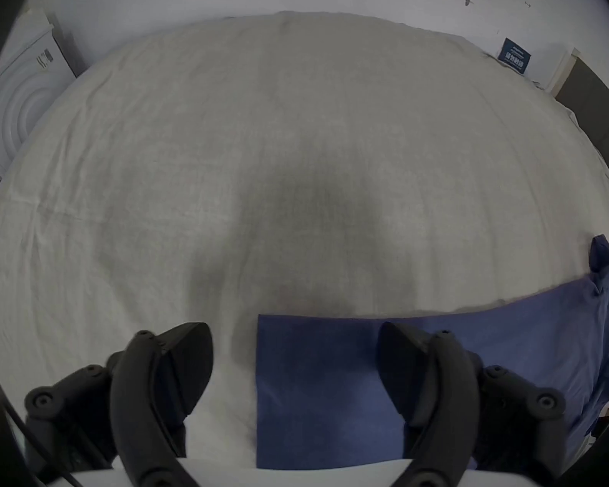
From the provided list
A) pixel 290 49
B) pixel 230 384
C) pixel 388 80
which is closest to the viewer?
pixel 230 384

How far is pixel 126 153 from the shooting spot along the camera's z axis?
0.156 meters

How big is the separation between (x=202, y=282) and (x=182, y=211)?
54mm

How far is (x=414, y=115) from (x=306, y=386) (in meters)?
0.244

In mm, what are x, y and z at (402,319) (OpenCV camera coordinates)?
(57, 45, 116)

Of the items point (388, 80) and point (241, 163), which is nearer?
point (241, 163)

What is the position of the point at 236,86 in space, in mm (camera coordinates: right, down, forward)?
(-73, -169, 186)

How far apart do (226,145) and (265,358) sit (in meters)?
0.154

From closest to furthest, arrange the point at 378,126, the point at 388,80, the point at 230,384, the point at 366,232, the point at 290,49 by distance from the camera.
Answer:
the point at 230,384, the point at 366,232, the point at 378,126, the point at 388,80, the point at 290,49

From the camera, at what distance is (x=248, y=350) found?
110 mm

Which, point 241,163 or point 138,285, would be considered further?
point 241,163

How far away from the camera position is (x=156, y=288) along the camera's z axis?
0.388ft

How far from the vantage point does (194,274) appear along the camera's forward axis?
4.82 inches

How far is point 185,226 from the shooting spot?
0.434 ft

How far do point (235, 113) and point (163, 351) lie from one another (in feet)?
0.627

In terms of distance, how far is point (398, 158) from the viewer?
153mm

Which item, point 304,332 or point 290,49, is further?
point 290,49

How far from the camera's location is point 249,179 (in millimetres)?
144

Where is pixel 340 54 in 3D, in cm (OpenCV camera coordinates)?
(5.4, -25.9, 22.3)

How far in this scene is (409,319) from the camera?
4.55 inches

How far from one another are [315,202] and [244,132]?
88mm

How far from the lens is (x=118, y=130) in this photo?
17.1 centimetres

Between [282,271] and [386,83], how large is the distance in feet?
0.781
